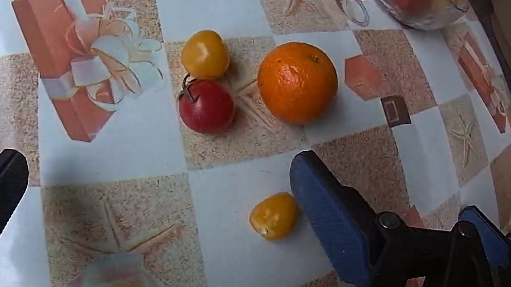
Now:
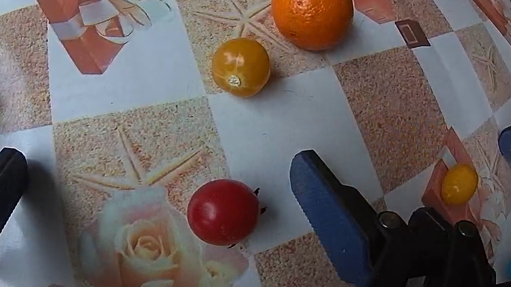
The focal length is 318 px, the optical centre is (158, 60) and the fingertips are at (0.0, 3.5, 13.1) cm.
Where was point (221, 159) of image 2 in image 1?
[193, 232]
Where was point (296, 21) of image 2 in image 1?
[282, 100]
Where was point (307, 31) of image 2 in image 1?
[291, 110]
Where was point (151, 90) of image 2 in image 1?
[135, 163]
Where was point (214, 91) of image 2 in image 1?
[195, 168]
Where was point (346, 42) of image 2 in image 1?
[329, 121]
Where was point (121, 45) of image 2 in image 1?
[110, 113]
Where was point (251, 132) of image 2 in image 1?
[224, 210]
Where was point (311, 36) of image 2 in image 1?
[294, 116]
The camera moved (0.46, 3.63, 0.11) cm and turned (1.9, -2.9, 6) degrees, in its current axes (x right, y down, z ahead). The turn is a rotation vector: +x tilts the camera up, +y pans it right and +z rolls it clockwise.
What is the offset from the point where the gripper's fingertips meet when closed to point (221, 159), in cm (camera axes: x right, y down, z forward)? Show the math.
In image 1: (193, 232)
Lens distortion: too large to triangulate
Depth: about 11.3 cm
Right of the camera: about 2.3 cm
Down from the camera: about 3.7 cm
From the fingertips = (right, down, depth) - fingertips = (2.3, 3.7, 11.3) - (0.0, 3.5, 13.1) = (2.3, 0.2, -1.8) cm
Between the fingers? maybe
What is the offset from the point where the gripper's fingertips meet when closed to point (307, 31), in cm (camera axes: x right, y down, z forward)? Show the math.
In image 1: (291, 110)
Lens distortion: too large to triangulate
Depth: about 12.3 cm
Right of the camera: about 6.3 cm
Down from the camera: about -1.3 cm
From the fingertips = (right, down, depth) - fingertips = (6.3, -1.3, 12.3) - (0.0, 3.5, 13.1) = (6.3, -4.8, -0.8) cm
Between the fingers? no
